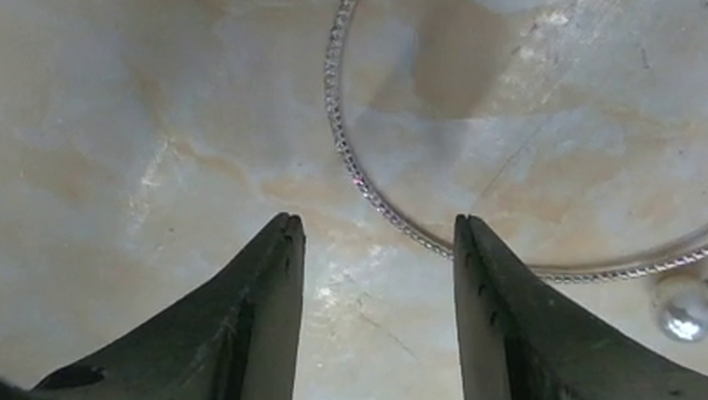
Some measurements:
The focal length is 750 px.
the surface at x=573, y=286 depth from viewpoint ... 185 mm
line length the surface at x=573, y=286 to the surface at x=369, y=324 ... 52 mm
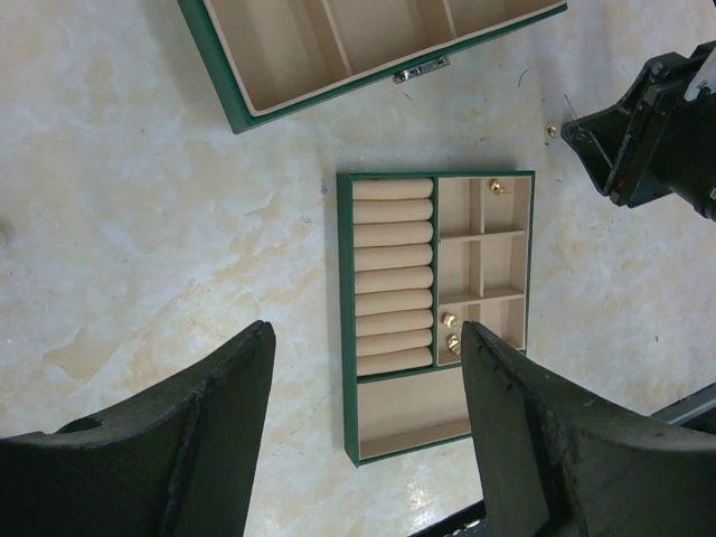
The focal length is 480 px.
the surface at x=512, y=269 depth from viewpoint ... 399 mm
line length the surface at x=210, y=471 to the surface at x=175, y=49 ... 277 mm
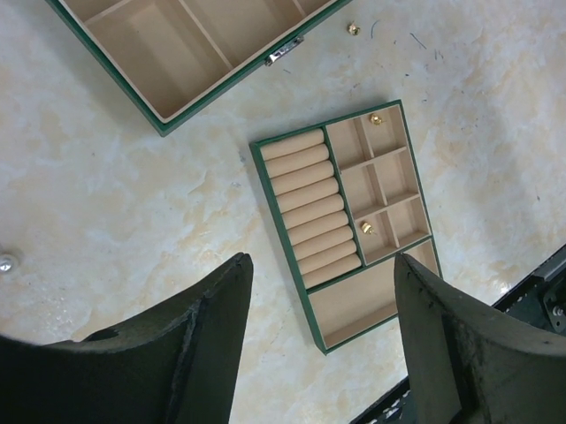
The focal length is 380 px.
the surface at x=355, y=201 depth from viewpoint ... 386 mm
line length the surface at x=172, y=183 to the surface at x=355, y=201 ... 175 mm
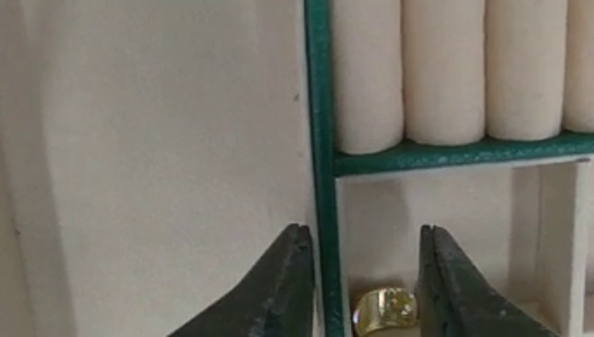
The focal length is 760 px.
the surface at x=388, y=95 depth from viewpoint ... 139 mm
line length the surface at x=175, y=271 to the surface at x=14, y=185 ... 36 mm
